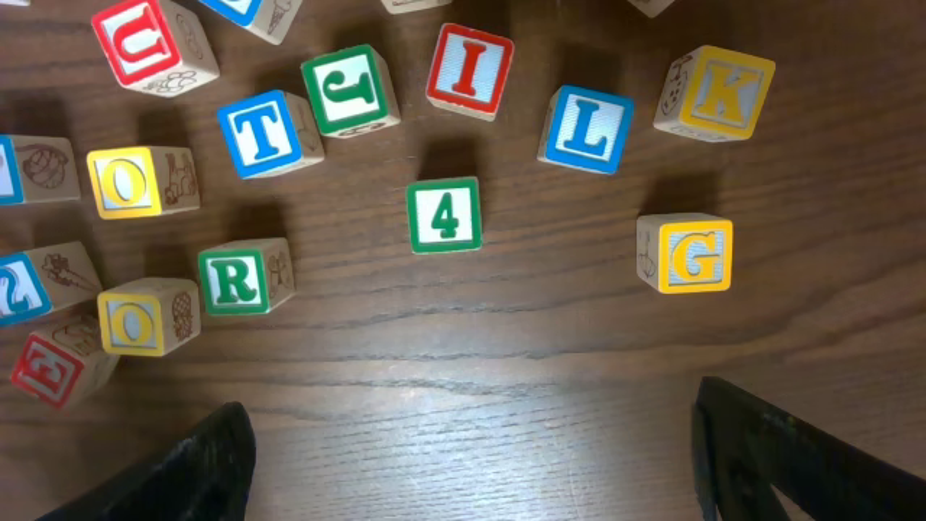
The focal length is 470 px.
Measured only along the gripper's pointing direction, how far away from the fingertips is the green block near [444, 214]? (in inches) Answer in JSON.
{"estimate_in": 5}
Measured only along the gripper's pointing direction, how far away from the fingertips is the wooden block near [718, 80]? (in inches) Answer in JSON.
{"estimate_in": 5}
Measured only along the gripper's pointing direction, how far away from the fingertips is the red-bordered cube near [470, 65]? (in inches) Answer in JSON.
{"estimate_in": 5}
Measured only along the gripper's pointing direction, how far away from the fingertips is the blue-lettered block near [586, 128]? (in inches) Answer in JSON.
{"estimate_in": 5}
